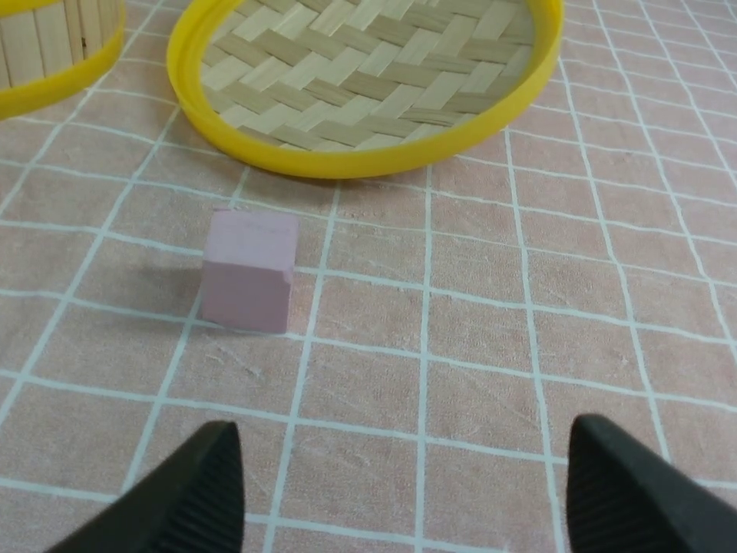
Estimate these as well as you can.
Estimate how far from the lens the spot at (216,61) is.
0.425 meters.
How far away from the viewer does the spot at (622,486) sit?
0.094 meters.
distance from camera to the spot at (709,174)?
0.432 meters.
